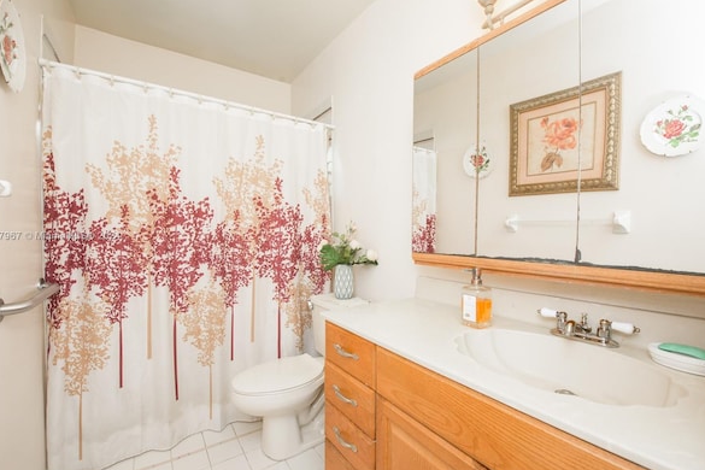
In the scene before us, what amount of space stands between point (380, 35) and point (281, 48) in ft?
2.83

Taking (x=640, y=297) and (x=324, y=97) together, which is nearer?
(x=640, y=297)

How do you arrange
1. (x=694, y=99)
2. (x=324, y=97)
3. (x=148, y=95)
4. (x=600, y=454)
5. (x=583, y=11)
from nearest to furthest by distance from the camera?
1. (x=600, y=454)
2. (x=694, y=99)
3. (x=583, y=11)
4. (x=148, y=95)
5. (x=324, y=97)

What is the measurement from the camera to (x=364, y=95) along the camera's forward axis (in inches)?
72.2

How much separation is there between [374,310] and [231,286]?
932 millimetres

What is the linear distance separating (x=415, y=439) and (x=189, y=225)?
1.46 metres

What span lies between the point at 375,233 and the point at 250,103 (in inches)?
66.6

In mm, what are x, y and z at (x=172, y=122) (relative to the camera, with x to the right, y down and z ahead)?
(-955, -599, 1591)

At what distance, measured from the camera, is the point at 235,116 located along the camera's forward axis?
1.76m

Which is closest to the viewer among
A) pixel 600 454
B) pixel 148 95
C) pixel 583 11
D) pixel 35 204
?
pixel 600 454

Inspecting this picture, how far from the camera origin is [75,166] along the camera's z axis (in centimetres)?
138

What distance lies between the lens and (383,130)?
169 centimetres

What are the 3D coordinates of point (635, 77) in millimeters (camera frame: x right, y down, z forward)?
(748, -416, 795)

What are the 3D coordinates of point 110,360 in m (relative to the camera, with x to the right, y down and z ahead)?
(-1.18, 0.61, 1.45)

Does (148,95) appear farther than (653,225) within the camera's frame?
Yes

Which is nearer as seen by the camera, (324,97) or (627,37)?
(627,37)

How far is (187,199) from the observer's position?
162cm

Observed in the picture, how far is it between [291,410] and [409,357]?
949 mm

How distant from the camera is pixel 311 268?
2.02 metres

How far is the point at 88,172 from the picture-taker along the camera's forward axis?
4.60 ft

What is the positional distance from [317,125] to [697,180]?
1819 millimetres

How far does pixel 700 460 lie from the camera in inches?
16.6

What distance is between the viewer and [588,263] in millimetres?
872
